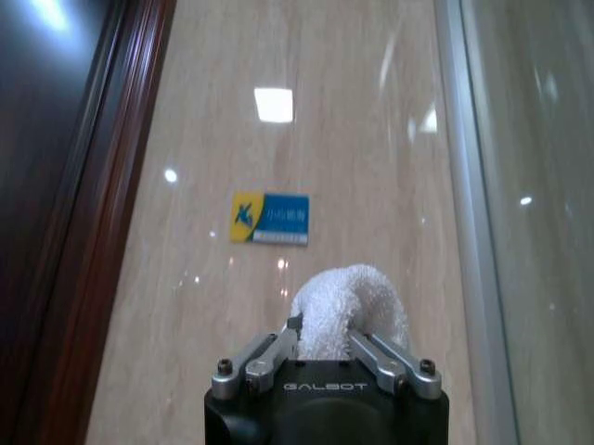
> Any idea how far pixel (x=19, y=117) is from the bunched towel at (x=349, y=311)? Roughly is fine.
80cm
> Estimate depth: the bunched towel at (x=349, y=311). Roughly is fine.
17cm
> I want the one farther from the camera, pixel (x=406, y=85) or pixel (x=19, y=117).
Pixel (x=19, y=117)
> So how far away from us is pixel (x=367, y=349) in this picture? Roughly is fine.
14cm
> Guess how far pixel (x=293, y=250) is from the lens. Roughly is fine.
42cm
